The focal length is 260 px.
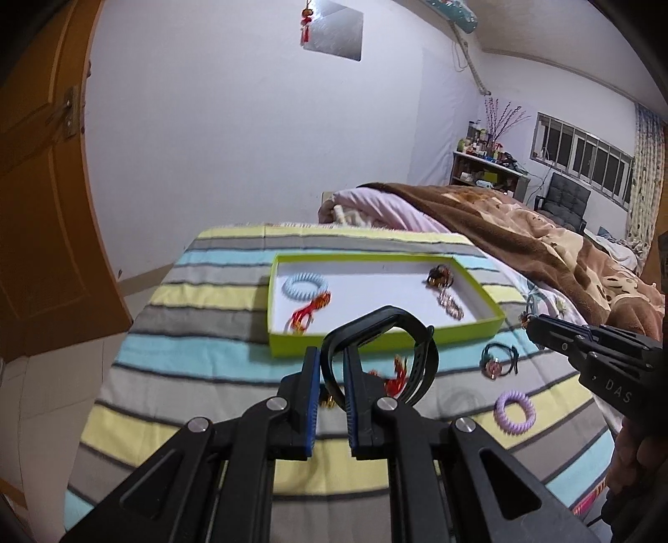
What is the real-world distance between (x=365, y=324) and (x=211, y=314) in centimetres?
21.6

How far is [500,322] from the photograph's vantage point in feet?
0.871

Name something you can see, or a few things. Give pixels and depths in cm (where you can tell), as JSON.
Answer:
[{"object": "striped blanket", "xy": [201, 301], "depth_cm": 29.7}, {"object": "pale blue spiral hair ring", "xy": [306, 286]}, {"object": "black wristband", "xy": [418, 355], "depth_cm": 13.2}, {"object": "dark amber hair clip", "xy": [439, 278], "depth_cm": 35.3}, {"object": "clear beaded bracelet", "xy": [451, 307]}, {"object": "lilac spiral hair ring", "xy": [514, 412]}]

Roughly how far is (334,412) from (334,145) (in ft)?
4.912

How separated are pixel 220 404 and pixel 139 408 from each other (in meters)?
0.083

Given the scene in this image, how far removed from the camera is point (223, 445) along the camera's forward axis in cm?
6.3

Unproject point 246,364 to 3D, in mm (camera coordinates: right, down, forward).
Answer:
(-80, 75, 230)

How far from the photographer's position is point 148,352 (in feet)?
0.717

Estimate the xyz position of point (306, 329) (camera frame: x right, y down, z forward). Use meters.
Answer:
(-0.025, 0.046, 0.274)

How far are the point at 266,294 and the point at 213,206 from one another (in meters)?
1.071

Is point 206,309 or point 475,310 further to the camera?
point 475,310

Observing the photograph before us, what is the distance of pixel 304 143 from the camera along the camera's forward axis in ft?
4.134

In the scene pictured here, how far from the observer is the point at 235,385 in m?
0.209

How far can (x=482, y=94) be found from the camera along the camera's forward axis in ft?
5.846

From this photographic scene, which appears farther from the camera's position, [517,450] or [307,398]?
[517,450]

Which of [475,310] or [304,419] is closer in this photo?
[304,419]

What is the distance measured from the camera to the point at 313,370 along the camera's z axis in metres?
0.099

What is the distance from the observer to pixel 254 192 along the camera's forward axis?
1.260 metres
